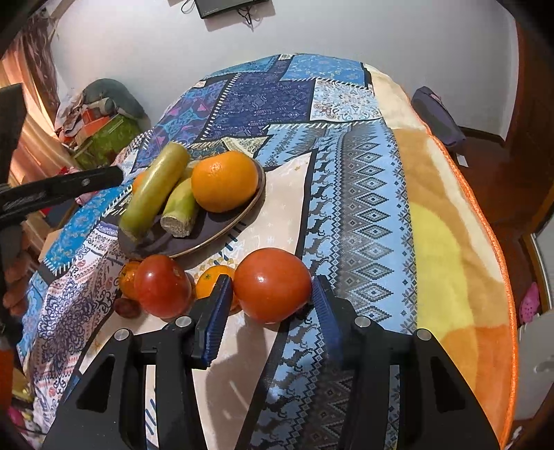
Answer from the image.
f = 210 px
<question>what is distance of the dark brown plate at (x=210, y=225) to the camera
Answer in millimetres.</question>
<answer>204 millimetres</answer>
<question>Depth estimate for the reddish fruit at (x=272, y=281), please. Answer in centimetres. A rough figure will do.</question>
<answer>11 centimetres</answer>
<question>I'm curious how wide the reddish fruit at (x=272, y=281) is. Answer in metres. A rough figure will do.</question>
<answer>0.04 metres</answer>
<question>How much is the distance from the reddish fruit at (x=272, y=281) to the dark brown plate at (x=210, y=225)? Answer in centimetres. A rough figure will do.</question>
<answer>12 centimetres</answer>
